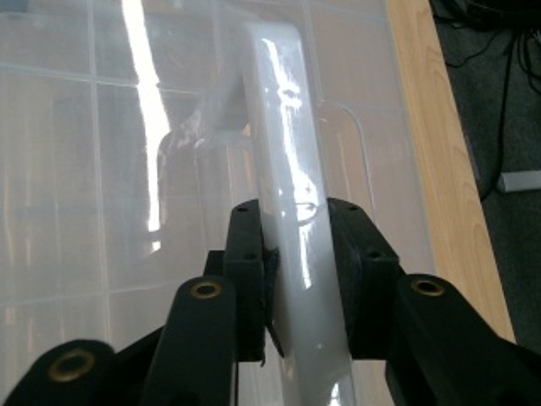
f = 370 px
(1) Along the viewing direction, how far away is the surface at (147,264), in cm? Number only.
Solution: 29.3
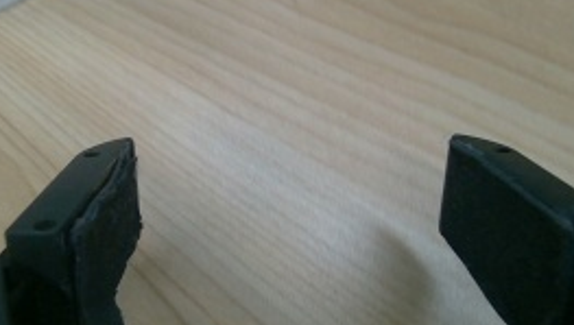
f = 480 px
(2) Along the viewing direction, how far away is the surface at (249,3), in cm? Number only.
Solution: 15.3
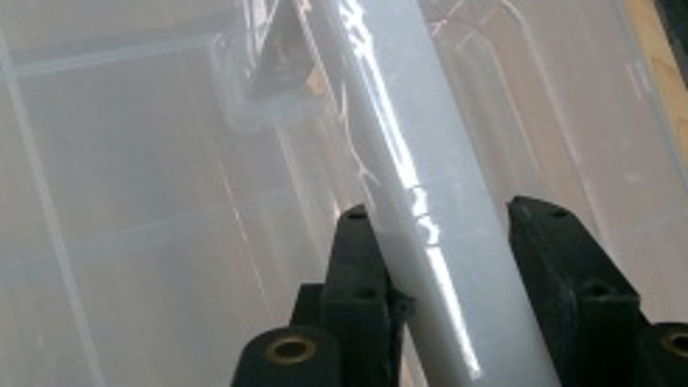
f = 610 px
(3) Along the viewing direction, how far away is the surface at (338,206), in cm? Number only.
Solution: 30.4
